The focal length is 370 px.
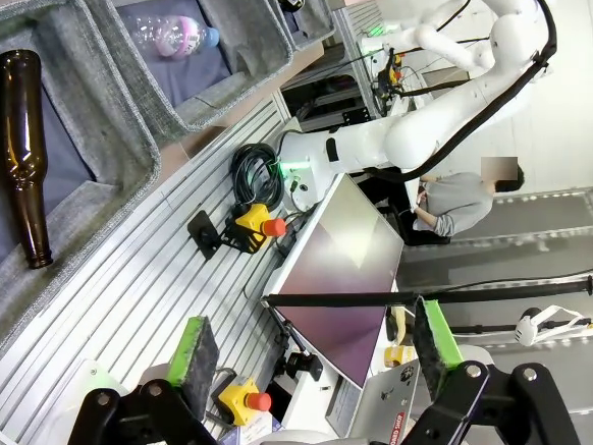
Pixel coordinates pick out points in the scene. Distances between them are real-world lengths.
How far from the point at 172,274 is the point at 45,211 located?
0.332 m

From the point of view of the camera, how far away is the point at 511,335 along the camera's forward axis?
2.546 meters

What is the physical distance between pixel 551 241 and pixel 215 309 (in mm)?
3531

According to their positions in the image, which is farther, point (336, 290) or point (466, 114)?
point (336, 290)

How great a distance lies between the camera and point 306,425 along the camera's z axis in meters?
0.760

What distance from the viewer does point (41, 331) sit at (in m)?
0.395

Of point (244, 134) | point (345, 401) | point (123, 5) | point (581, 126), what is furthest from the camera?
point (581, 126)

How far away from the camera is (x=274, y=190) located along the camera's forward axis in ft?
2.894

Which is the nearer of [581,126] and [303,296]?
[303,296]

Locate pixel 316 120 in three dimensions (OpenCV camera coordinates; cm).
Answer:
(11.9, -61.5, 216.9)

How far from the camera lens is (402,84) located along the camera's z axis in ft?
7.928

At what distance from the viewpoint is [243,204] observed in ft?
2.576

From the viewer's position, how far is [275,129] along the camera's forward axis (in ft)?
3.134

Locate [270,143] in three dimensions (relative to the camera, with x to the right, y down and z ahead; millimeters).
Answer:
(-66, -202, 923)

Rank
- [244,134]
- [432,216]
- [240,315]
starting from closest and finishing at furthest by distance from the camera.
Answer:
[240,315]
[244,134]
[432,216]

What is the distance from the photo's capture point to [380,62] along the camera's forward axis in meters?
1.857

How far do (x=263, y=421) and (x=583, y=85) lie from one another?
12.504 feet

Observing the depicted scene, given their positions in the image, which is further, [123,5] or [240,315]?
[240,315]

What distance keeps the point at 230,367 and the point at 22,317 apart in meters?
0.552

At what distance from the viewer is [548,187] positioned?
3.422 m

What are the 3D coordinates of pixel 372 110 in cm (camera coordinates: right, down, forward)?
(40.9, -60.6, 190.5)

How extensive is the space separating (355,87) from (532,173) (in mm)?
2499

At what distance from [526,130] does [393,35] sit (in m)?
2.312
